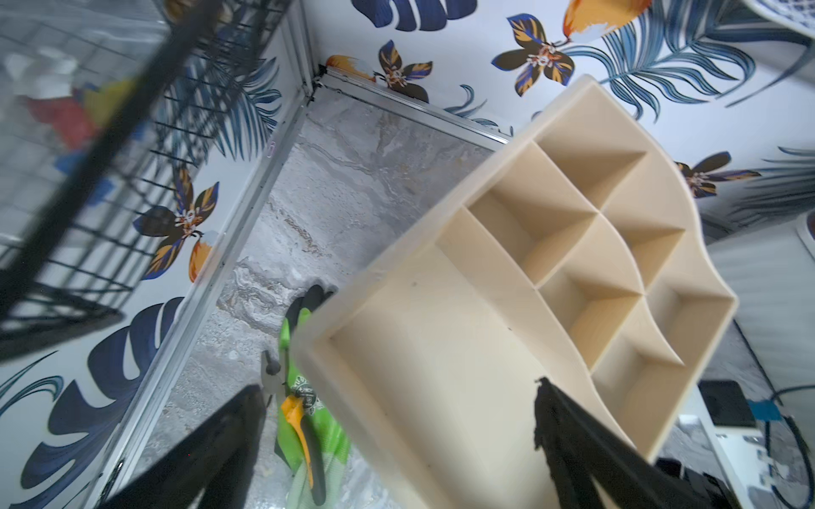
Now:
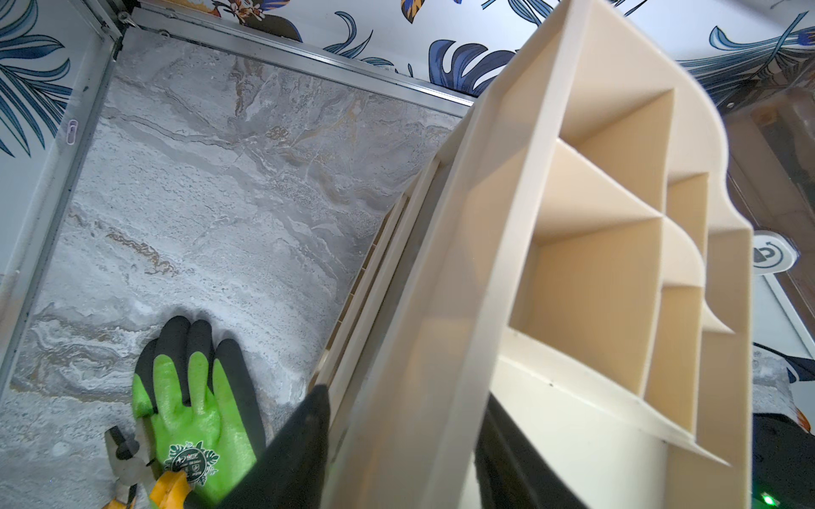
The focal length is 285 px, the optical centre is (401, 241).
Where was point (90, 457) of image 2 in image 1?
[248, 367]
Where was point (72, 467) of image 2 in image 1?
[236, 370]
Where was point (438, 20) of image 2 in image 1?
[543, 97]
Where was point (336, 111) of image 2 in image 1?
[448, 157]
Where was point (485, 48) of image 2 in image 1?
hidden
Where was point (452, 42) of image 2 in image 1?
hidden
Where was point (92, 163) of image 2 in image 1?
[285, 171]
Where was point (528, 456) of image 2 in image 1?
on the gripper
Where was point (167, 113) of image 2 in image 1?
[334, 145]
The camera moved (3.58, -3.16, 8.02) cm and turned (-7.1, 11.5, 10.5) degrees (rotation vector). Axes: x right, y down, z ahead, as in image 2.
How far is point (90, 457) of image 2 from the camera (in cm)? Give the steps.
Match in image 1: (248, 367)
Lens distortion: small, but non-square pixels can throw off triangulation
Depth by eye: about 24.1 cm
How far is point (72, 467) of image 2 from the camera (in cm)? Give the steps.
Match in image 1: (236, 370)
Lens distortion: small, but non-square pixels can throw off triangulation
Depth by eye: about 23.7 cm
